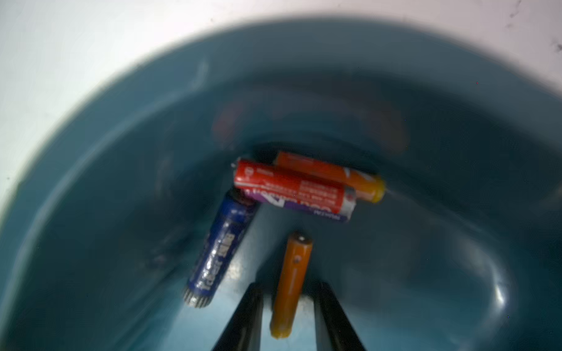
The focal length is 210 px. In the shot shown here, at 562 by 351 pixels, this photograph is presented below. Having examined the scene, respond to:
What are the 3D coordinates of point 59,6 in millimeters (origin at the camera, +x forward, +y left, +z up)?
(81, 85, 61)

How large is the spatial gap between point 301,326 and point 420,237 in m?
0.067

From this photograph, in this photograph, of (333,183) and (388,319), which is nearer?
(333,183)

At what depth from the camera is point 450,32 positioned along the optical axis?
8.0 cm

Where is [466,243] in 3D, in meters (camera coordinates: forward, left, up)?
(0.091, -0.082, -0.028)

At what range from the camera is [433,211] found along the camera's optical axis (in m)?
0.089

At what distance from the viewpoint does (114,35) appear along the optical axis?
82 mm

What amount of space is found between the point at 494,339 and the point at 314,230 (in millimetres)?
100

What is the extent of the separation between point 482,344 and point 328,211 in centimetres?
10.4

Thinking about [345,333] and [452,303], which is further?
[452,303]

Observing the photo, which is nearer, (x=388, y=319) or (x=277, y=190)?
(x=277, y=190)

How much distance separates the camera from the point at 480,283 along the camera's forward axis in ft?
0.306

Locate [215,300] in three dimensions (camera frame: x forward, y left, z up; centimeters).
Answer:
(9.7, 3.1, -5.5)

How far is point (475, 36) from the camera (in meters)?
0.080

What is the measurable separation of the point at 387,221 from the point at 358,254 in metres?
0.019

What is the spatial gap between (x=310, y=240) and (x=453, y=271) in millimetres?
67

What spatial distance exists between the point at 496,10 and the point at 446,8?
19 mm

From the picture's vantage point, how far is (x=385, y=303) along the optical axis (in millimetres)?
97

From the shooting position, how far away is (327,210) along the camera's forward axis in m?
0.074

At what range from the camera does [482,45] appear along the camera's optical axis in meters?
0.081

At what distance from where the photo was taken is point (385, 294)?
0.315 ft
